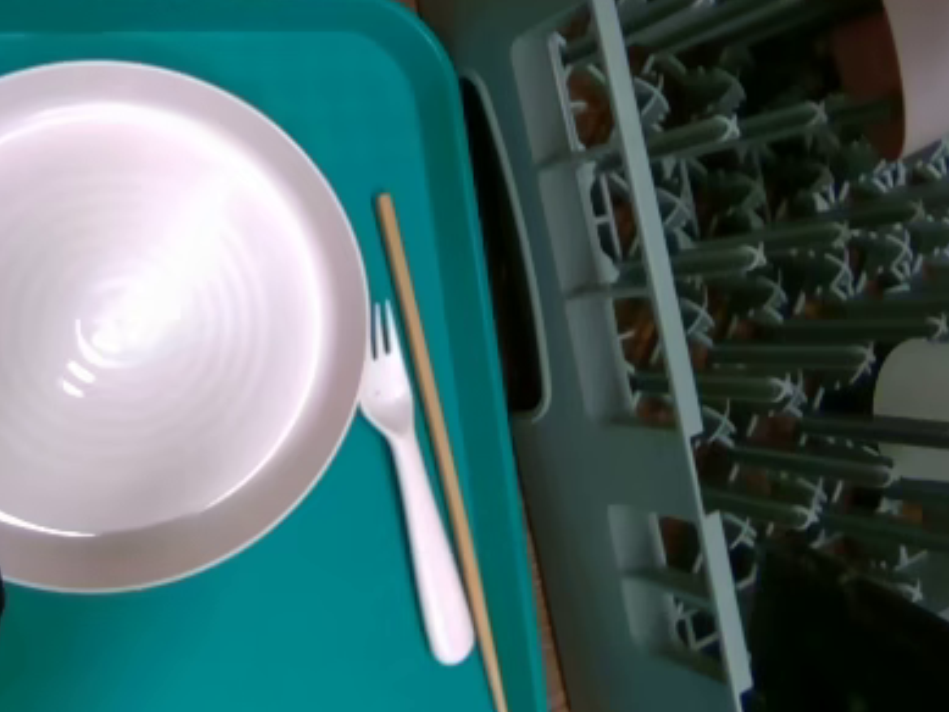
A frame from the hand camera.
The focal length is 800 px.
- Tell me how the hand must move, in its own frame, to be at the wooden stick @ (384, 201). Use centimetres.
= right: 0.3, then down: 4.2, then forward: 25.0
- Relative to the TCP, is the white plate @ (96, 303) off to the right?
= No.
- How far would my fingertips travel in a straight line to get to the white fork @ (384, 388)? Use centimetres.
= 23.5
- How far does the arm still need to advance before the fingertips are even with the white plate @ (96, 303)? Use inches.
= 7.4
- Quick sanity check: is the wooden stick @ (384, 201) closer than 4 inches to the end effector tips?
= No.
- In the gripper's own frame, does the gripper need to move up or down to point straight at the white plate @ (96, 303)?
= down
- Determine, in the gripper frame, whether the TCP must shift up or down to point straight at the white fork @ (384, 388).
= down
